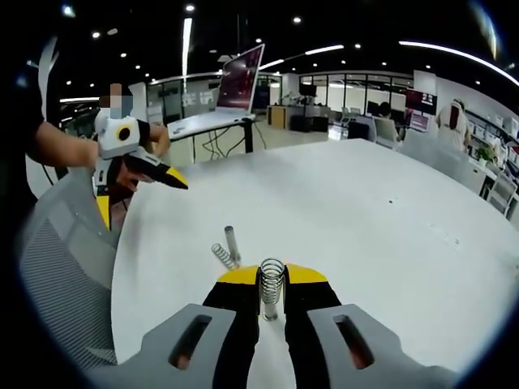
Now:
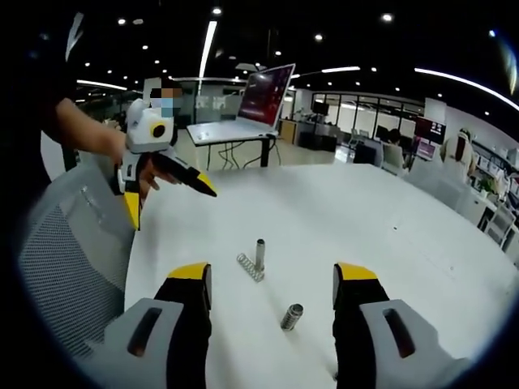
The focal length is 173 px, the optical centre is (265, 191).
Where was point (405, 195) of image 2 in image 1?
[400, 167]
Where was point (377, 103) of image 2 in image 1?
[365, 79]
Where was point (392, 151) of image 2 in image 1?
[384, 124]
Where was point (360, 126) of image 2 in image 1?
[350, 103]
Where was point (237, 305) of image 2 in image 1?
hidden
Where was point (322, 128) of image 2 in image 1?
[312, 109]
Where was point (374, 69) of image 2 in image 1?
[358, 45]
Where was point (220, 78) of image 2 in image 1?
[205, 73]
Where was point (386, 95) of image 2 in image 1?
[373, 70]
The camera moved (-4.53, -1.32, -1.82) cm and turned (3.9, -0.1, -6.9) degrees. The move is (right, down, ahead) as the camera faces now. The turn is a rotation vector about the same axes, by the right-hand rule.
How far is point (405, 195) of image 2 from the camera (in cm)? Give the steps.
In image 1: (400, 167)
Lens distortion: too large to triangulate
Depth ~ 58.9 cm
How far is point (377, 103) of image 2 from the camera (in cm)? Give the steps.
In image 1: (365, 79)
Lens distortion: too large to triangulate
Depth ~ 424.9 cm
